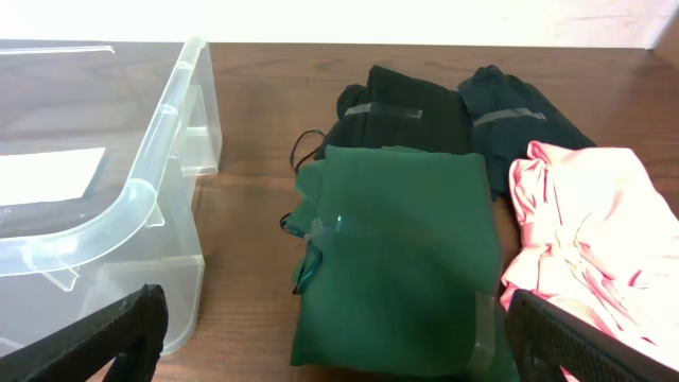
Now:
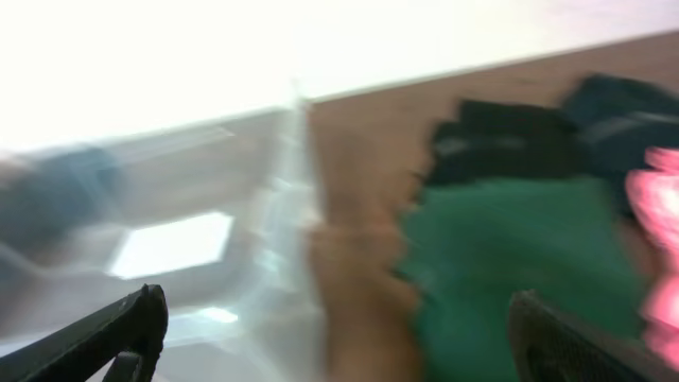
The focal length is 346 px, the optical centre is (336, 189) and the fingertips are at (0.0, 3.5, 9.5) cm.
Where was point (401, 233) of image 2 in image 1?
[296, 187]
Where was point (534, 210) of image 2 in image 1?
[424, 179]
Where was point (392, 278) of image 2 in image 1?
[282, 232]
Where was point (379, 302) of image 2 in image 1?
[264, 255]
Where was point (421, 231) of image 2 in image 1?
[316, 186]
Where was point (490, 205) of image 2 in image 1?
[385, 169]
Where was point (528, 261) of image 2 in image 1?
[413, 225]
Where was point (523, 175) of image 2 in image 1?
[418, 146]
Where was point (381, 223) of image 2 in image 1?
[279, 176]
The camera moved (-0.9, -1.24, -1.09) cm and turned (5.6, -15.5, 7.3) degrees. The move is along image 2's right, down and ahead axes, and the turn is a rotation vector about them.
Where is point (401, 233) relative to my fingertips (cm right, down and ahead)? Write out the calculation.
In image 1: (296, 187)
Lens distortion: small, but there's too little parallax to triangulate reliably
Estimated depth ≈ 33.0 cm
Right of the camera = (x - centre x) · depth / focal length = (401 - 336) · 33.0 / 346 = 6.2 cm
Down from the camera = (y - centre y) · depth / focal length = (233 - 189) · 33.0 / 346 = 4.2 cm
From the fingertips = (right, down, depth) - fingertips = (6.2, 4.2, 33.0) - (0.0, 3.5, 9.5) = (6.2, 0.7, 23.5) cm
If I closed now, would that point be between the fingertips? no
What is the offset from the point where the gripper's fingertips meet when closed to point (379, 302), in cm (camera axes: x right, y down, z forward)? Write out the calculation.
In image 1: (264, 255)
Lens distortion: small, but there's too little parallax to triangulate reliably
Estimated depth ≈ 28.2 cm
Right of the camera = (x - centre x) · depth / focal length = (379 - 336) · 28.2 / 346 = 3.5 cm
Down from the camera = (y - centre y) · depth / focal length = (302 - 189) · 28.2 / 346 = 9.2 cm
From the fingertips = (right, down, depth) - fingertips = (3.5, 9.2, 28.2) - (0.0, 3.5, 9.5) = (3.5, 5.7, 18.7) cm
If I closed now, would that point be between the fingertips? no
